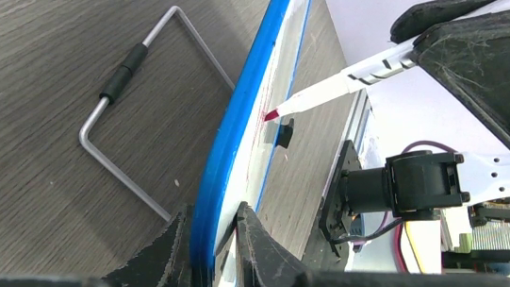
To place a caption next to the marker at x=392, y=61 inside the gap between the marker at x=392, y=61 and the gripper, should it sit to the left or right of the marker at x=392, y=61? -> left
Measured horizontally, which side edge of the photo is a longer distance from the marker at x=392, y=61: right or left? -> left
